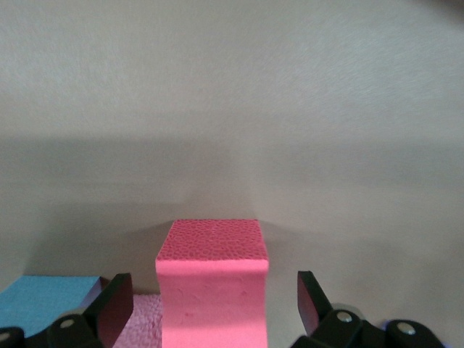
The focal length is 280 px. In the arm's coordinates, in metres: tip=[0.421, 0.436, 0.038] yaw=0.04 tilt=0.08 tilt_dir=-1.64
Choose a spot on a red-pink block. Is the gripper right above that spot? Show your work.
Red-pink block: at (212, 261)
Where the gripper would land: (215, 277)
Offset right in the image ~ 0.001 m
Offset up in the image ~ 0.019 m
Image right, in the arm's axes = (cos(yaw), sin(yaw)) = (cos(0.04), sin(0.04)) = (0.999, 0.040)
Image up, in the arm's axes = (-sin(yaw), cos(yaw)) = (-0.040, 0.999)
Move = offset right * image right + offset up * image up = 0.001 * (0.999, 0.040) + 0.019 * (-0.040, 0.999) = (0.000, 0.019) m
New position = tip + move = (0.421, 0.436) + (0.000, 0.019) = (0.421, 0.455) m
Length of the move = sqrt(0.000**2 + 0.019**2) = 0.019 m
Lined up (within 0.02 m)? 0.019 < 0.02, so yes
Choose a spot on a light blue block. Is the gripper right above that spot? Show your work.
Light blue block: at (34, 300)
Where the gripper would land: (215, 277)
Offset right in the image ~ -0.123 m
Offset up in the image ~ -0.027 m
Image right, in the arm's axes = (cos(yaw), sin(yaw)) = (cos(0.04), sin(0.04)) = (0.999, 0.040)
Image up, in the arm's axes = (-sin(yaw), cos(yaw)) = (-0.040, 0.999)
Move = offset right * image right + offset up * image up = -0.123 * (0.999, 0.040) + (-0.027) * (-0.040, 0.999) = (-0.122, -0.032) m
New position = tip + move = (0.421, 0.436) + (-0.122, -0.032) = (0.299, 0.404) m
Length of the move = sqrt((-0.122)**2 + (-0.032)**2) = 0.126 m
Lined up (within 0.02 m)? 0.126 >= 0.02, so no
